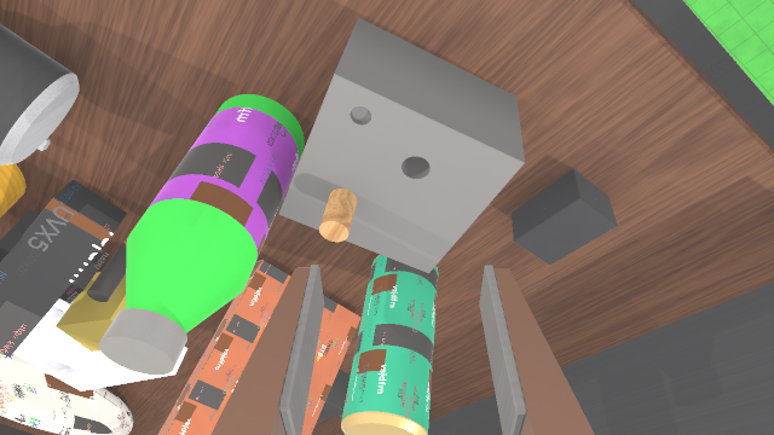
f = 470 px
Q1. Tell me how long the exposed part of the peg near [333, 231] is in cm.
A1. 2.4

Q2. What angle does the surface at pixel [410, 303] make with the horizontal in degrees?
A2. 90

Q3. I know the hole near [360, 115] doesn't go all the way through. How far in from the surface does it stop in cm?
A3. 0.3

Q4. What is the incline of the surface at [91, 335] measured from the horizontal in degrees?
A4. 0

